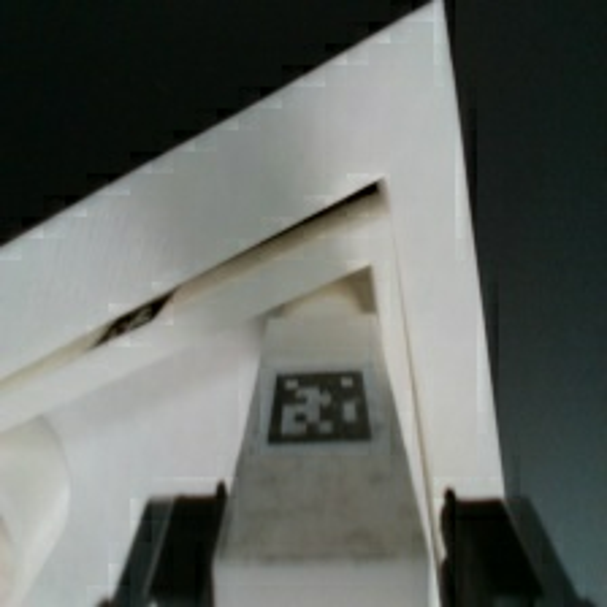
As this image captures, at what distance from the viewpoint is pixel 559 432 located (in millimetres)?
150

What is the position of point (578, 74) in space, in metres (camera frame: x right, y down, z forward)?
(0.083, -0.039, 0.132)

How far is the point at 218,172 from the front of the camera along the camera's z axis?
0.371ft

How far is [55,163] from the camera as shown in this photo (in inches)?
5.51

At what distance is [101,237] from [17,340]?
0.032 metres

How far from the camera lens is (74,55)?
0.135 m

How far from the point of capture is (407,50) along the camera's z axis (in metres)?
0.107

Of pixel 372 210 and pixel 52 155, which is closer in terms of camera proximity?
pixel 372 210

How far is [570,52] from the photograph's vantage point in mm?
131

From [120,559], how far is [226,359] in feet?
0.203

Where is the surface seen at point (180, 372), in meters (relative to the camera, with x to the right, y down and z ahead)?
(-0.044, 0.014, 0.149)

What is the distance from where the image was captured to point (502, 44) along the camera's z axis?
0.430ft

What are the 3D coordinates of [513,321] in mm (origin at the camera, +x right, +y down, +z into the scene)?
(69, 4, 144)

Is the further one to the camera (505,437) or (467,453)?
(505,437)

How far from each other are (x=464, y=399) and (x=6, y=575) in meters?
0.145

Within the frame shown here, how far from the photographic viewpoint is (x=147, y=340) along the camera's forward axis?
0.121 metres

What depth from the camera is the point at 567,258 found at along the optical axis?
14.1 cm

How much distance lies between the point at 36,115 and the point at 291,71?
82 millimetres

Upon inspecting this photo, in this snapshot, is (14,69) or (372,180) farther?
(14,69)

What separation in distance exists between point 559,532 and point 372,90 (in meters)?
0.117

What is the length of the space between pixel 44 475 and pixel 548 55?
185 millimetres
